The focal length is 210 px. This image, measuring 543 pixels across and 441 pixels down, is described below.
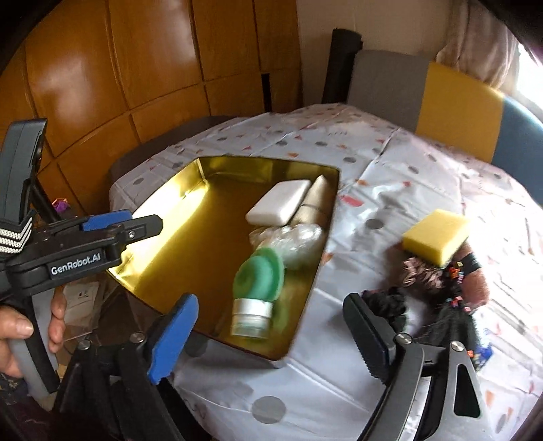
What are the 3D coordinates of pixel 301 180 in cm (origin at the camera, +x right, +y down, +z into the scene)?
(4.7, -8.3, 29.9)

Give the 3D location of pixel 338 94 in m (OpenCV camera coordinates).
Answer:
(0.363, -0.761, 0.879)

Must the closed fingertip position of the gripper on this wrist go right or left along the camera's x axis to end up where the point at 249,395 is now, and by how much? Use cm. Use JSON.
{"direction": "left", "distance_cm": 2.0}

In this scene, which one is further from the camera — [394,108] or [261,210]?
[394,108]

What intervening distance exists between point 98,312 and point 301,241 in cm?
71.1

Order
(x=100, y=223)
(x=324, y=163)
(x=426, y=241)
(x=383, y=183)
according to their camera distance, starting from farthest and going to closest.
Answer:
1. (x=324, y=163)
2. (x=383, y=183)
3. (x=426, y=241)
4. (x=100, y=223)

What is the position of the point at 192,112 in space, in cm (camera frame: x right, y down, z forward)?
(-37.6, -60.2, 82.9)

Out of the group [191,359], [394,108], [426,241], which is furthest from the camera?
[394,108]

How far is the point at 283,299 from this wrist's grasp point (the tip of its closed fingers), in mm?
70

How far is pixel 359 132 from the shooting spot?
0.506 meters

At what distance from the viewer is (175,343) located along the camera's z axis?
0.080 metres

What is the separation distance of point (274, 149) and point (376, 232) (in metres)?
0.312

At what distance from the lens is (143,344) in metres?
0.067

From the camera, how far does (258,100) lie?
3.443 feet

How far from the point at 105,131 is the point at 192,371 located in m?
0.917

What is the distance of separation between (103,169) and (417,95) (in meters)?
1.376

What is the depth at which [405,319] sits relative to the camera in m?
0.168

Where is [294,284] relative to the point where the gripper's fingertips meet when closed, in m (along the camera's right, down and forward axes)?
(0.023, 0.010, 0.072)

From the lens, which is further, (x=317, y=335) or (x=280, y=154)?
(x=280, y=154)

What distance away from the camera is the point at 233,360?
17.6cm

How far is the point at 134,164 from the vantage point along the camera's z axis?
1.864 ft

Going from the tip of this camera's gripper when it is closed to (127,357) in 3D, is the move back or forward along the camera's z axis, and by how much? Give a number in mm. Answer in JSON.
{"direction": "back", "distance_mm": 71}

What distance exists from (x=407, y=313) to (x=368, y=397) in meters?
0.105

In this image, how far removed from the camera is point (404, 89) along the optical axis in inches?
23.24

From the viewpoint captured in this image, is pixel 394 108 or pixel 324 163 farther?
pixel 394 108

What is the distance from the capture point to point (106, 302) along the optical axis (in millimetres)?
534

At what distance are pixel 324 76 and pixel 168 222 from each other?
1.380m
